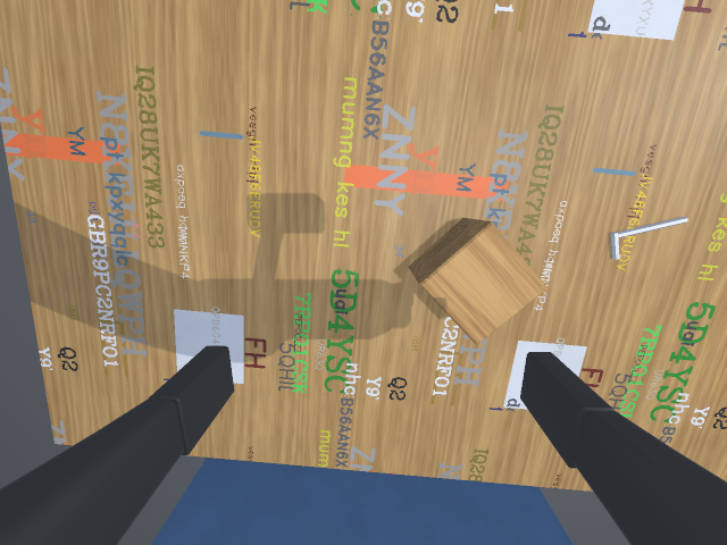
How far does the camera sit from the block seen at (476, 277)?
~17.3 cm
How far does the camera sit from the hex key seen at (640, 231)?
~21.4 cm
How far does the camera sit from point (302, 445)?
~26.4 cm
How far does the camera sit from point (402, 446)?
~26.3 cm
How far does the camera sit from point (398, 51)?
~19.5 cm
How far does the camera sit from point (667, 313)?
~23.1 cm
